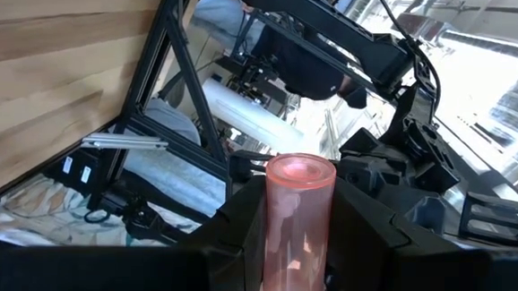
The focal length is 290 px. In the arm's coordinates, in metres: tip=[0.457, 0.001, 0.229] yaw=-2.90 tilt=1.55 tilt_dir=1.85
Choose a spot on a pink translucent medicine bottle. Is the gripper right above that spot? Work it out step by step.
Pink translucent medicine bottle: at (297, 218)
Going straight down, the gripper lands: left of the image
Gap right in the image ≈ 0.000 m
Gap up in the image ≈ 0.021 m
Image right, in the arm's axes = (cos(yaw), sin(yaw)) = (cos(-2.90), sin(-2.90)) = (-0.971, -0.239)
Image up, in the arm's axes = (-sin(yaw), cos(yaw)) = (0.239, -0.971)
Move = gap right × image right + gap up × image up = 0.000 × (-0.971, -0.239) + 0.021 × (0.239, -0.971) = (0.005, -0.020) m
Target = tip + move = (0.457, 0.001) + (0.005, -0.020) = (0.462, -0.019) m
Length of the move = √(0.005² + (-0.020)²) = 0.021 m
Lined up (within 0.02 m)? 0.021 ≥ 0.02, so no
